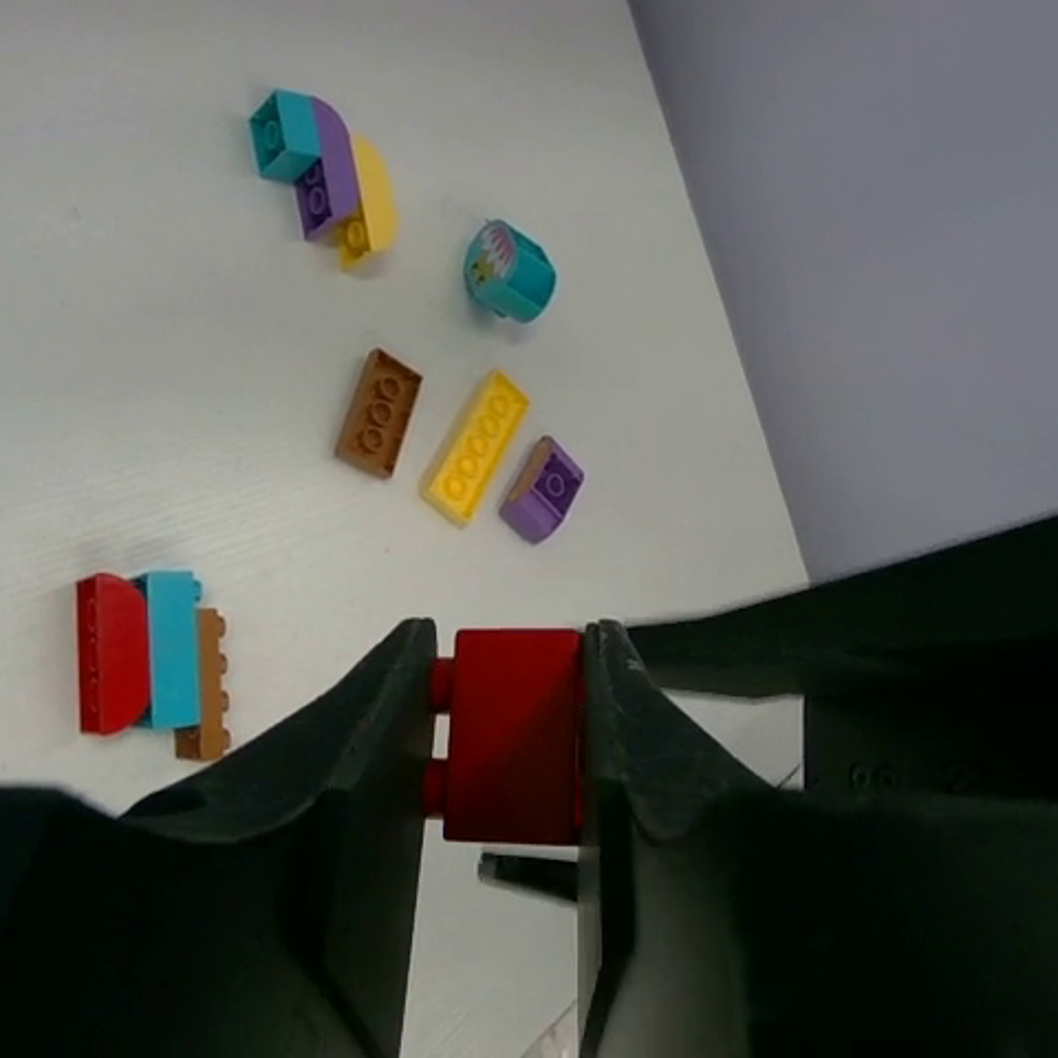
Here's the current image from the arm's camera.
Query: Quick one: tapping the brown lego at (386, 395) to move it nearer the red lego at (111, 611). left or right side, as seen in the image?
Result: right
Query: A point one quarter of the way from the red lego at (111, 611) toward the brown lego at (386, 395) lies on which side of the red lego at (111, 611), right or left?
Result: right
